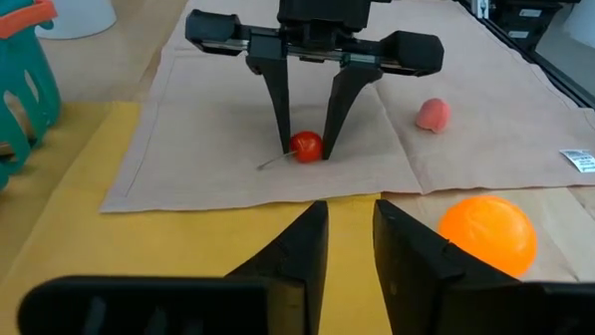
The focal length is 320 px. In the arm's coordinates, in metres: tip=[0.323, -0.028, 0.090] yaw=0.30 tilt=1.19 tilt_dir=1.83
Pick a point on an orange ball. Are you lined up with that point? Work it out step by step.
Orange ball: at (485, 225)
Spot straight below the gripper: (326, 327)
Error right in the picture: about 0.087 m
Error up in the picture: about 0.040 m
Picture right, in the arm's axes = (cos(yaw), sin(yaw)) = (cos(0.30), sin(0.30)) = (0.955, 0.296)
Picture up, in the arm's axes = (-sin(yaw), cos(yaw)) = (-0.296, 0.955)
Move = error right * picture right + error up * picture up = 0.087 * (0.955, 0.296) + 0.040 * (-0.296, 0.955) = (0.071, 0.064) m
Goal = tip + move = (0.323, -0.028) + (0.071, 0.064) = (0.394, 0.036) m
Distance to move = sqrt(0.071^2 + 0.064^2) = 0.096 m
Lined up (within 0.02 m)? 0.096 >= 0.02, so no
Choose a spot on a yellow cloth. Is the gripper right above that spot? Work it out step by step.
Yellow cloth: at (83, 241)
Spot straight below the gripper: (326, 327)
Error right in the picture: about -0.148 m
Error up in the picture: about 0.043 m
Picture right, in the arm's axes = (cos(yaw), sin(yaw)) = (cos(0.30), sin(0.30)) = (0.955, 0.296)
Picture up, in the arm's axes = (-sin(yaw), cos(yaw)) = (-0.296, 0.955)
Move = error right * picture right + error up * picture up = -0.148 * (0.955, 0.296) + 0.043 * (-0.296, 0.955) = (-0.154, -0.003) m
Goal = tip + move = (0.323, -0.028) + (-0.154, -0.003) = (0.169, -0.031) m
Distance to move = sqrt((-0.154)^2 + (-0.003)^2) = 0.154 m
Lined up (within 0.02 m)? 0.154 >= 0.02, so no
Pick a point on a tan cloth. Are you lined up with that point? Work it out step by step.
Tan cloth: at (206, 137)
Spot straight below the gripper: (326, 327)
Error right in the picture: about -0.100 m
Error up in the picture: about 0.145 m
Picture right, in the arm's axes = (cos(yaw), sin(yaw)) = (cos(0.30), sin(0.30)) = (0.955, 0.296)
Picture up, in the arm's axes = (-sin(yaw), cos(yaw)) = (-0.296, 0.955)
Move = error right * picture right + error up * picture up = -0.100 * (0.955, 0.296) + 0.145 * (-0.296, 0.955) = (-0.138, 0.109) m
Goal = tip + move = (0.323, -0.028) + (-0.138, 0.109) = (0.185, 0.081) m
Distance to move = sqrt((-0.138)^2 + 0.109^2) = 0.176 m
Lined up (within 0.02 m)? 0.176 >= 0.02, so no
